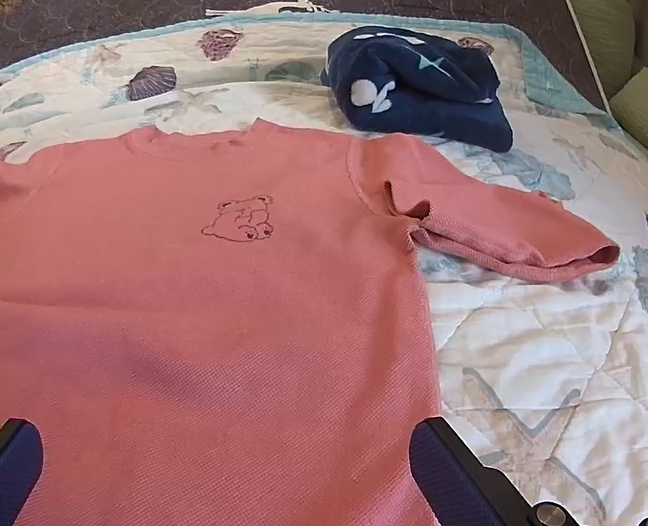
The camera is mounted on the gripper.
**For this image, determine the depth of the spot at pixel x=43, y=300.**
Approximately 9.7 in.

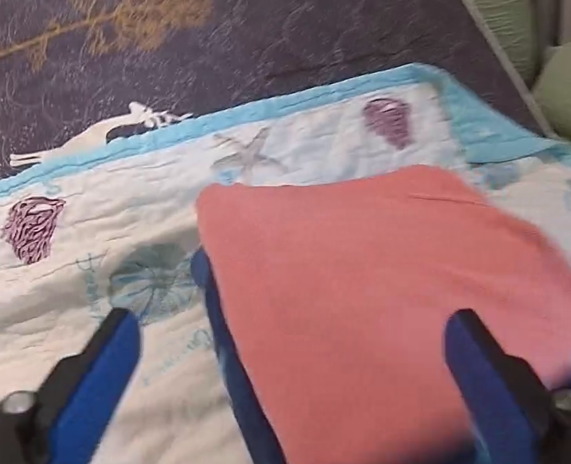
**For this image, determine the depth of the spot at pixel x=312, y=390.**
Approximately 6.4 in.

